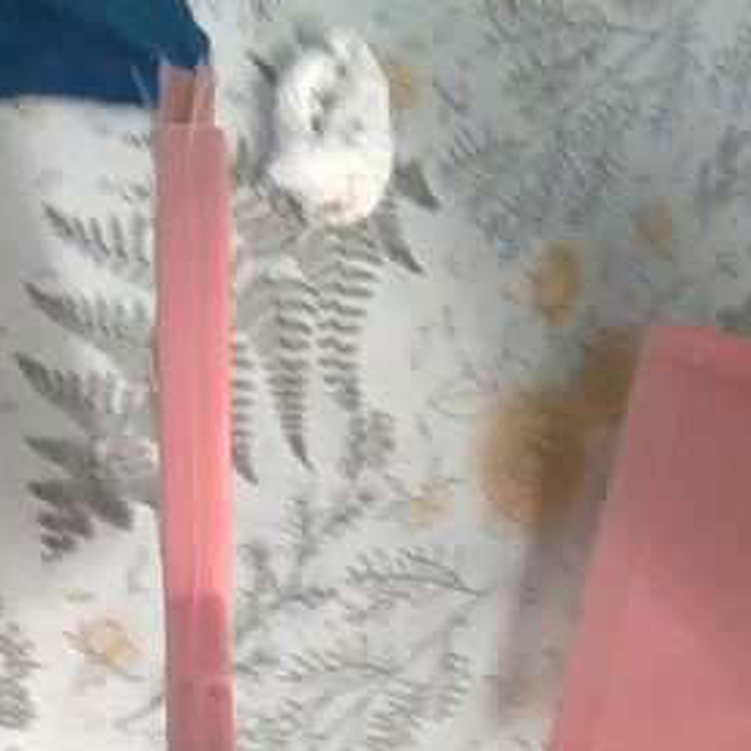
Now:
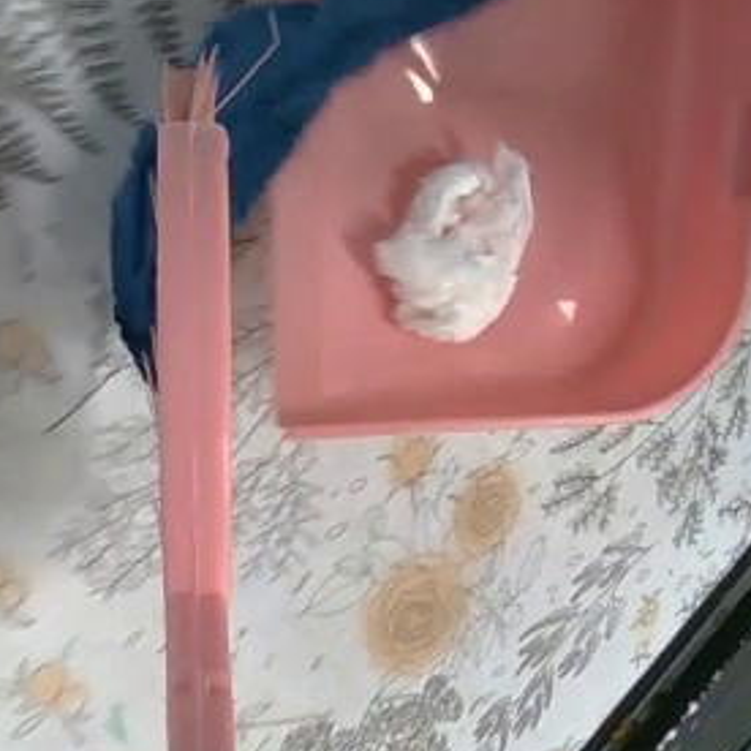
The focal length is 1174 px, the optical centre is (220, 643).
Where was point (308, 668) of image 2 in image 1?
out of view
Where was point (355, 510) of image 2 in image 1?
out of view
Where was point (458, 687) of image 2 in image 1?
out of view
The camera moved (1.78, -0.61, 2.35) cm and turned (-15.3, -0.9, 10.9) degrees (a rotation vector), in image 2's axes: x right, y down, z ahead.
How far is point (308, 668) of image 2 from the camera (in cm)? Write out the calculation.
In image 1: out of view, so can't triangulate
Depth by eye ~ 37.4 cm
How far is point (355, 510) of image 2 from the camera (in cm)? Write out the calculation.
In image 1: out of view, so can't triangulate
Depth by eye ~ 36.2 cm
